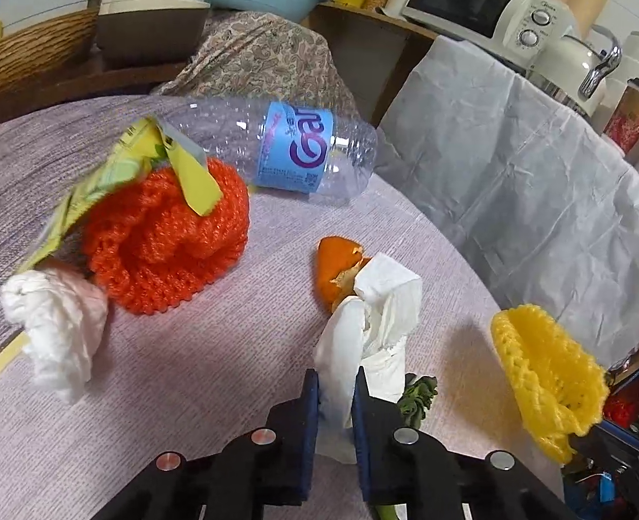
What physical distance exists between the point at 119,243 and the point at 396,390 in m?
0.138

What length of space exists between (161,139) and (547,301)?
59.3 cm

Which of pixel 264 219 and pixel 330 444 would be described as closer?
pixel 330 444

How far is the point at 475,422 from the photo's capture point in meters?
0.157

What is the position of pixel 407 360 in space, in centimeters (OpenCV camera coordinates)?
(5.3, 6.0, 17.6)

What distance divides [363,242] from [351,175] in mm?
53

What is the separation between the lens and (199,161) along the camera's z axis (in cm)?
11.3

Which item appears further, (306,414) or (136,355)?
(136,355)

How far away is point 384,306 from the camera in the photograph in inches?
5.44

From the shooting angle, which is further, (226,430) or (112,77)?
(112,77)

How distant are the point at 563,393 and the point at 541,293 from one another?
0.453m

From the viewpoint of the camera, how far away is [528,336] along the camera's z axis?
0.144 meters

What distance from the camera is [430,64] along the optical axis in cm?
58.6

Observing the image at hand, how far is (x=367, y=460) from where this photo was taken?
67mm

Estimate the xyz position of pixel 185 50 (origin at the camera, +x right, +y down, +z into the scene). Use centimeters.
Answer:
(-27.1, -43.0, 48.3)

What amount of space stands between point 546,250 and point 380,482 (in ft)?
1.836

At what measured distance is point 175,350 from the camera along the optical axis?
0.138 metres

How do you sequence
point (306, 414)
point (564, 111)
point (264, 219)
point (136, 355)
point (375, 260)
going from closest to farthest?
point (306, 414) < point (136, 355) < point (375, 260) < point (264, 219) < point (564, 111)

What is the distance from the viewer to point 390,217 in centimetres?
27.7

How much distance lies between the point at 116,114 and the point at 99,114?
0.083 feet

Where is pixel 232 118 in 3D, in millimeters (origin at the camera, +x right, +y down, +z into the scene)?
(-62, -102, 201)

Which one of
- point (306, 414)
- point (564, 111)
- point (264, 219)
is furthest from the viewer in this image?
point (564, 111)

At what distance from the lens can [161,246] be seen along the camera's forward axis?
124 mm
